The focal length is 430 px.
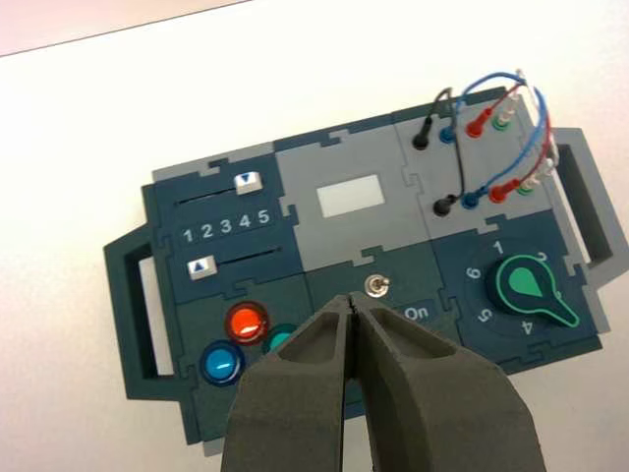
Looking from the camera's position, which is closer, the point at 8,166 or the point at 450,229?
the point at 450,229

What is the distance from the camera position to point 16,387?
39.4 cm

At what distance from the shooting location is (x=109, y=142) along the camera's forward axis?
1.452ft

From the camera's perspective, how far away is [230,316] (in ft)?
1.015

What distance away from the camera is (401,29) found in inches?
18.10

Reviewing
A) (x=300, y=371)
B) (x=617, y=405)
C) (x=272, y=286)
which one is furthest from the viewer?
(x=617, y=405)

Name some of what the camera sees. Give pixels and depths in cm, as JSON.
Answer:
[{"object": "bottom slider", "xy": [201, 266], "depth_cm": 31.1}, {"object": "toggle switch", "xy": [378, 285], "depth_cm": 31.6}, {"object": "green knob", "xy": [528, 285], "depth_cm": 29.5}]

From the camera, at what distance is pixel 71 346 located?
40.1 cm

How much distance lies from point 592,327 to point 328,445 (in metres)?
0.314

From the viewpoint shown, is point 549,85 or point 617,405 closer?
point 617,405

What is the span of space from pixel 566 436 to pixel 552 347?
12.7 cm

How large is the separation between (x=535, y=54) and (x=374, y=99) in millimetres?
180

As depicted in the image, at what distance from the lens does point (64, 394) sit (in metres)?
0.392

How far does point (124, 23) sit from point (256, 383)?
504 millimetres

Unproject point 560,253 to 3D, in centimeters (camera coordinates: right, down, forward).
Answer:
(18.7, 1.3, 31.8)

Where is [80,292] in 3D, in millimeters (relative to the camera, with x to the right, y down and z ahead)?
(-225, 55, 411)

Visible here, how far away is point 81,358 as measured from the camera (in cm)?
39.8

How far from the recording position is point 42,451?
382mm
